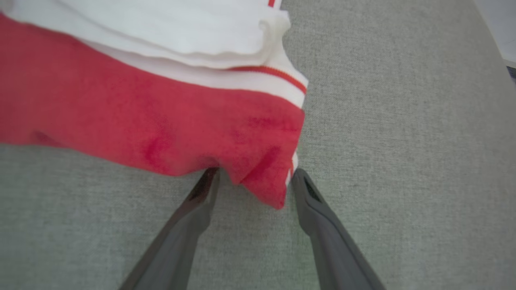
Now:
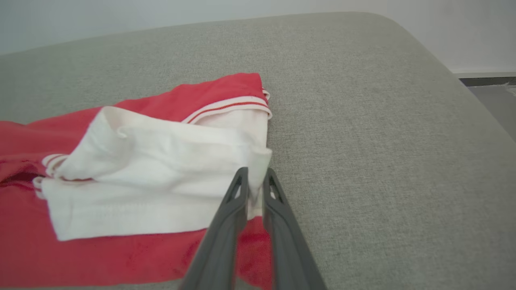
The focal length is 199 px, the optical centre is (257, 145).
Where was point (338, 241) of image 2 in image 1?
[358, 171]
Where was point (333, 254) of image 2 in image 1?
[349, 185]
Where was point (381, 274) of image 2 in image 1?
[394, 212]
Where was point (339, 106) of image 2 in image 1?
[383, 18]
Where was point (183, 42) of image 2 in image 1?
out of view
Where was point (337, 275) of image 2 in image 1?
[349, 207]
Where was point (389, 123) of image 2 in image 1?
[432, 55]
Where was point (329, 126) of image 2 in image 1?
[369, 38]
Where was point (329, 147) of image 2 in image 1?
[366, 63]
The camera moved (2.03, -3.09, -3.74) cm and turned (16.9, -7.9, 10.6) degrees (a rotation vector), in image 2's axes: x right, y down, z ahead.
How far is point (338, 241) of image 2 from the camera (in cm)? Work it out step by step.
In image 1: (358, 171)
Lens distortion: small
Corrected for the turn = (358, 171) rotated by (-16.9, 7.9, -10.6) degrees = (415, 214)
Disparity in x = 415 - 338 = 77 px
Pixels from centre = 415 - 257 = 158 px
Depth = (focal length * move right - pixels from centre * move ahead) / disparity = (199 * 2.03 - 158 * (-3.74)) / 77 = (403.97 - (-590.92)) / 77 = 994.89 / 77 = 12.9 cm
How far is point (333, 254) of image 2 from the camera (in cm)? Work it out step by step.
In image 1: (349, 185)
Lens distortion: small
Corrected for the turn = (349, 185) rotated by (-16.9, 7.9, -10.6) degrees = (410, 233)
Disparity in x = 410 - 333 = 77 px
Pixels from centre = 410 - 257 = 153 px
Depth = (focal length * move right - pixels from centre * move ahead) / disparity = (199 * 2.03 - 153 * (-3.74)) / 77 = (403.97 - (-572.22)) / 77 = 976.19 / 77 = 12.7 cm
